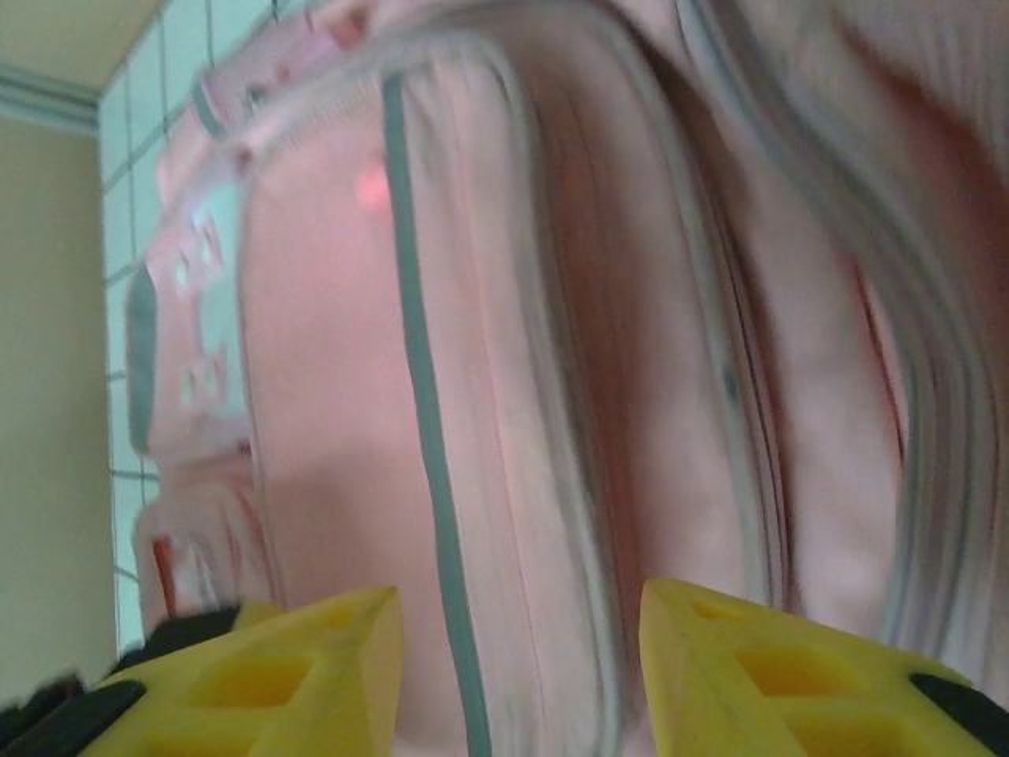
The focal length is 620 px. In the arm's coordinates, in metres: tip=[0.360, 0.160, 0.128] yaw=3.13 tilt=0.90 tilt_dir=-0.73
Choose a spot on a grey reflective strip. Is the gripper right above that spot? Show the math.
Grey reflective strip: at (415, 322)
Spot straight below the gripper: (682, 561)
Gap right in the image: about -0.077 m
Gap up in the image: about 0.060 m
Image right, in the arm's axes = (cos(yaw), sin(yaw)) = (cos(3.13), sin(3.13)) = (-1.000, 0.012)
Image up, in the arm's axes = (-sin(yaw), cos(yaw)) = (-0.012, -1.000)
Move = gap right * image right + gap up * image up = -0.077 * (-1.000, 0.012) + 0.060 * (-0.012, -1.000) = (0.076, -0.061) m
Target = tip + move = (0.360, 0.160) + (0.076, -0.061) = (0.436, 0.099) m
Distance to move = sqrt(0.076^2 + (-0.061)^2) = 0.097 m
Lined up (within 0.02 m)? 0.097 >= 0.02, so no
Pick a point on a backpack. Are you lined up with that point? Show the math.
Backpack: at (446, 339)
Spot straight below the gripper: (682, 561)
Gap right in the image: about -0.065 m
Gap up in the image: about 0.053 m
Image right, in the arm's axes = (cos(yaw), sin(yaw)) = (cos(3.13), sin(3.13)) = (-1.000, 0.012)
Image up, in the arm's axes = (-sin(yaw), cos(yaw)) = (-0.012, -1.000)
Move = gap right * image right + gap up * image up = -0.065 * (-1.000, 0.012) + 0.053 * (-0.012, -1.000) = (0.064, -0.054) m
Target = tip + move = (0.360, 0.160) + (0.064, -0.054) = (0.424, 0.106) m
Distance to move = sqrt(0.064^2 + (-0.054)^2) = 0.084 m
Lined up (within 0.02 m)? 0.084 >= 0.02, so no
